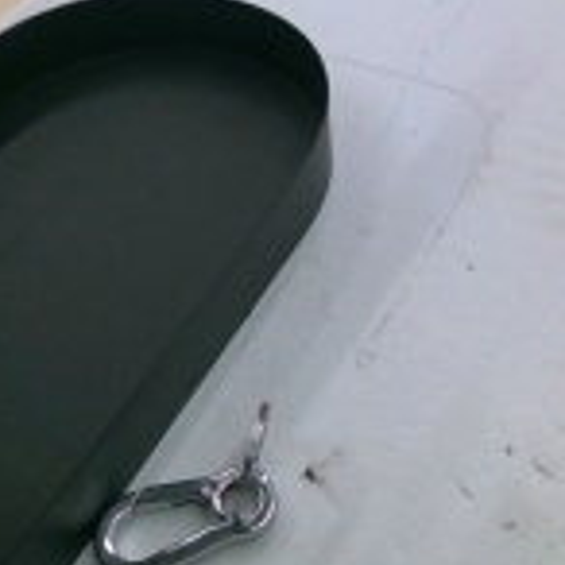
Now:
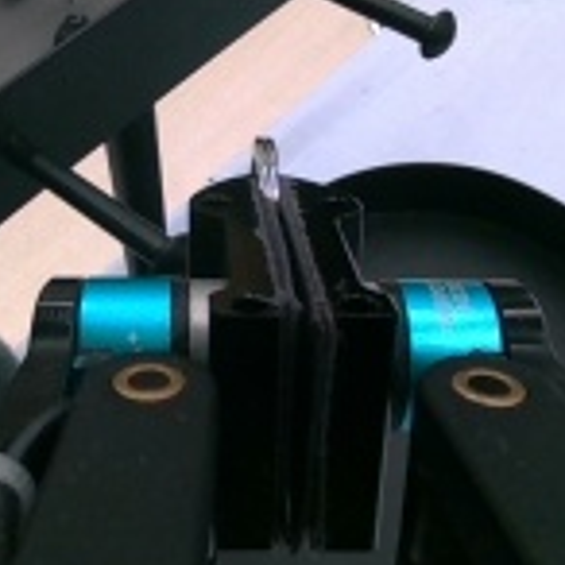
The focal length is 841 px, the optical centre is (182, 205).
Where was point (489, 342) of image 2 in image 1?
on the gripper
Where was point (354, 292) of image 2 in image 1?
on the gripper
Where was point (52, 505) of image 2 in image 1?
on the gripper
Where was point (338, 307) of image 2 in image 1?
on the gripper
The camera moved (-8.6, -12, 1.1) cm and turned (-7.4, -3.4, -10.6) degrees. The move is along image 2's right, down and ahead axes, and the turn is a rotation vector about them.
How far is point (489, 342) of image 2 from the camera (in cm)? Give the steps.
In image 1: it moves with the camera, so can't triangulate
Depth ~ 8.3 cm
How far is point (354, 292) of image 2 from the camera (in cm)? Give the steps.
In image 1: it moves with the camera, so can't triangulate
Depth ~ 8.4 cm
